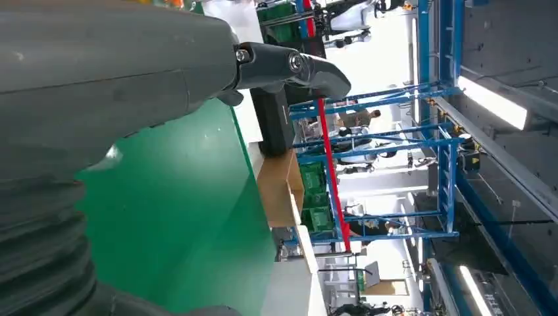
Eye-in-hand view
farther one between the spot at pixel x=270, y=195 and the spot at pixel x=268, y=32: the spot at pixel x=268, y=32
the spot at pixel x=266, y=110 camera range: 0.962 meters
3D distance between the spot at pixel x=270, y=195 and the spot at pixel x=268, y=32: 1.421 meters
